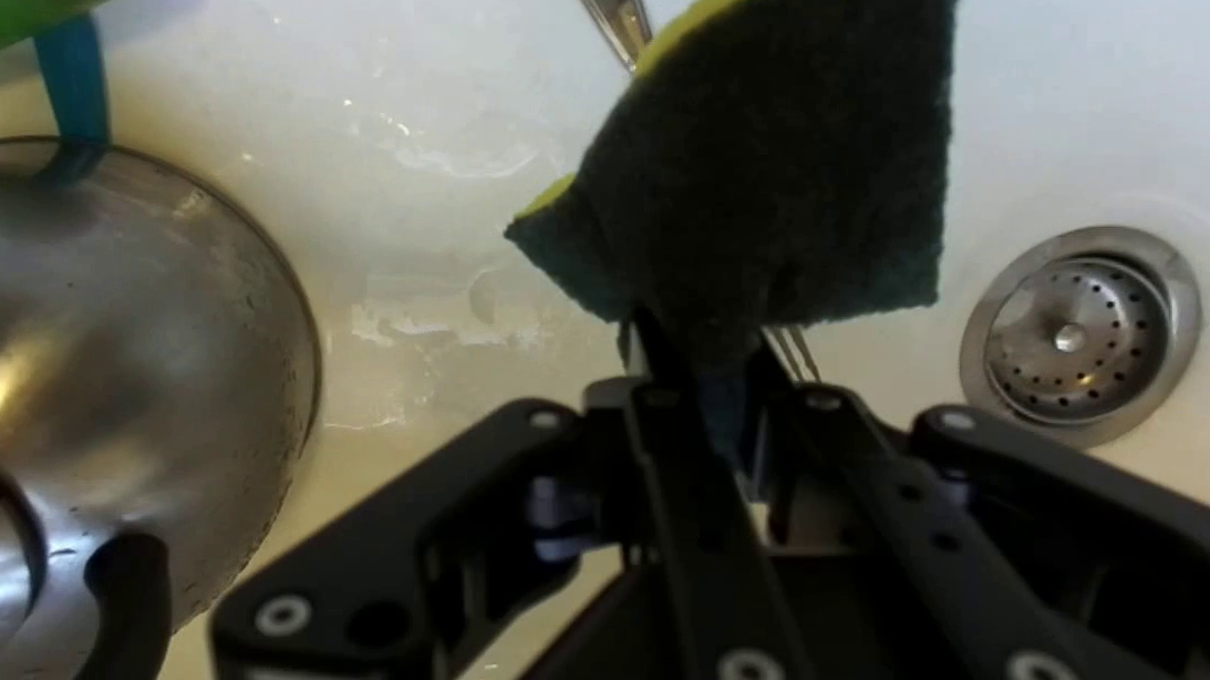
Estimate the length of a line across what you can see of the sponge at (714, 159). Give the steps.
Real size ≈ 5.7 cm
Edges: (586, 152), (945, 173)
Size in the image = sqrt((945 - 586)^2 + (173 - 152)^2) = 360 px
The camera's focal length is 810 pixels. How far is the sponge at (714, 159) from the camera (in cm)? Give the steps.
Depth = focal length * real size / size in the image = 810 * 5.7 / 360 = 12.8 cm
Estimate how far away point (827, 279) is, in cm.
13.9
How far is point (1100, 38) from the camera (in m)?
0.324
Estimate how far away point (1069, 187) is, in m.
0.346
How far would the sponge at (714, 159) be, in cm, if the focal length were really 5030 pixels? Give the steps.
Depth = focal length * real size / size in the image = 5030 * 5.7 / 360 = 79.6 cm
